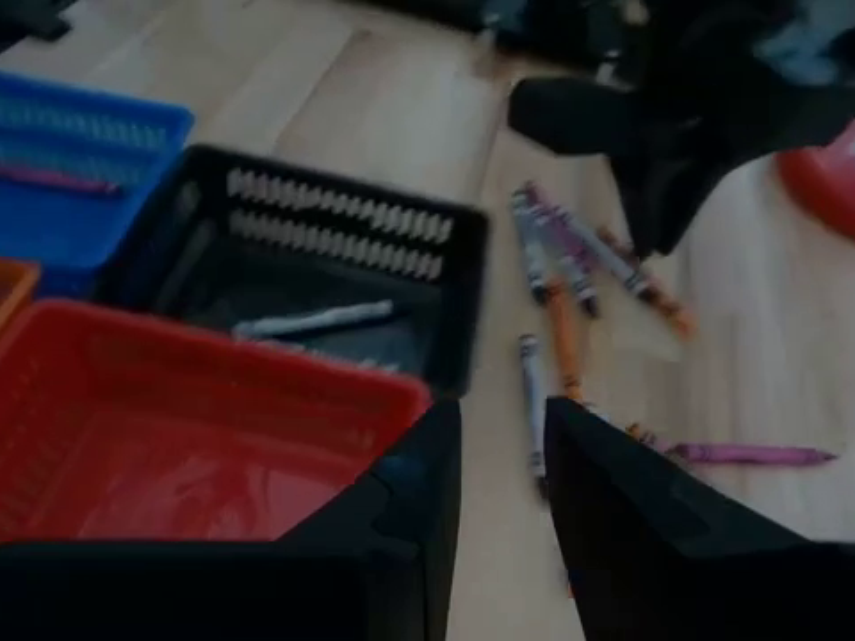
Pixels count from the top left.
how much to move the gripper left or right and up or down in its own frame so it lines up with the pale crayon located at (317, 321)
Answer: left 0.075 m, down 0.046 m
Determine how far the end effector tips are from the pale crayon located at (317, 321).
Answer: approx. 0.197 m
